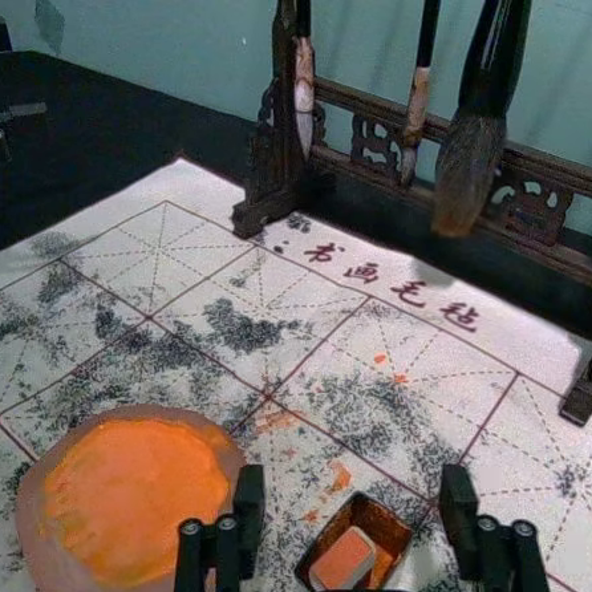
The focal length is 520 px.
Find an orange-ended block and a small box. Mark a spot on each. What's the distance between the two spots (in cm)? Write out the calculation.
Orange-ended block: pixel (340, 563), depth ~ 14.3 cm
Small box: pixel (368, 511), depth ~ 19.3 cm
Offset across the image ~ 1.2 cm
Depth offset = 19.3 - 14.3 = 5.0 cm
Straight-line distance = sqrt(offset across the image**2 + depth offset**2) = sqrt(1.2**2 + 5.0**2) = 5.1 cm
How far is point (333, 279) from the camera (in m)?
0.351
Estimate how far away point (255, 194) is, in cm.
37.1
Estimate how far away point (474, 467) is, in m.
0.248
